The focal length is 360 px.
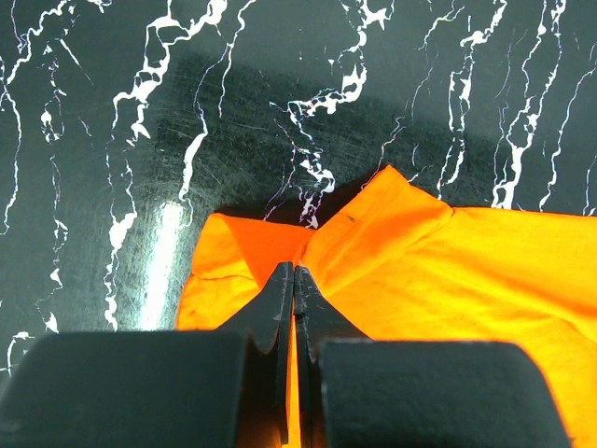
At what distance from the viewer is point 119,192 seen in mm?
245

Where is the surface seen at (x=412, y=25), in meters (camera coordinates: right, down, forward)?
(0.083, -0.149, 0.266)

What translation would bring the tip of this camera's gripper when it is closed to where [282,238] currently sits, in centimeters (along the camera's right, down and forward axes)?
(-1.1, -1.2, 10.7)

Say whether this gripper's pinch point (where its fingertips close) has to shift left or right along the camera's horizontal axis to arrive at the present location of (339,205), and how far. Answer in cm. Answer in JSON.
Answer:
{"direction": "right", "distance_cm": 3.1}

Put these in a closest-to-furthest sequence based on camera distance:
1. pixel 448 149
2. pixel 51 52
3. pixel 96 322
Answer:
pixel 51 52 < pixel 96 322 < pixel 448 149

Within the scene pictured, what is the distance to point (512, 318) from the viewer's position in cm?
30.9

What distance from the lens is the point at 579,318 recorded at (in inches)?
12.31

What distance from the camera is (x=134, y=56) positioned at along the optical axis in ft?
0.773

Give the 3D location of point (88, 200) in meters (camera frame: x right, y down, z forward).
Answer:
(-0.142, -0.018, 0.242)

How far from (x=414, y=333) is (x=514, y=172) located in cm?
15.6

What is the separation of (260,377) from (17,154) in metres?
0.264

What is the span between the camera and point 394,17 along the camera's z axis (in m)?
0.262

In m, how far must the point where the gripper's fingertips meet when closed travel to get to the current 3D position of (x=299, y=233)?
0.117

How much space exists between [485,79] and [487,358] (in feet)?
1.008

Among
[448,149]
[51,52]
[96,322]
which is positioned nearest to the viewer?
[51,52]

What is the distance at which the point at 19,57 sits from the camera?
8.82 inches

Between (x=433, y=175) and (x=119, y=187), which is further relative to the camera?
(x=433, y=175)

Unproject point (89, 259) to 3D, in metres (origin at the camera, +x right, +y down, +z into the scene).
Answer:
(-0.144, 0.022, 0.247)

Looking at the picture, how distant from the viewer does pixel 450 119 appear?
0.919 feet

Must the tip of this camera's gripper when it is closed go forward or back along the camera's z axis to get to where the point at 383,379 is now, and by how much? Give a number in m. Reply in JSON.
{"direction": "back", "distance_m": 0.118}

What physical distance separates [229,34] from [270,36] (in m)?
0.028

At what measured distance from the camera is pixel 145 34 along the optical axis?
0.771 ft

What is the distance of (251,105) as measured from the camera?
25.3 centimetres

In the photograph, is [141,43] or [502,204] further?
[502,204]

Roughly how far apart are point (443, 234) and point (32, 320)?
0.304m

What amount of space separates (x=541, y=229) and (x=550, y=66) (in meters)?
0.132

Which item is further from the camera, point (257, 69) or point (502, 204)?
point (502, 204)
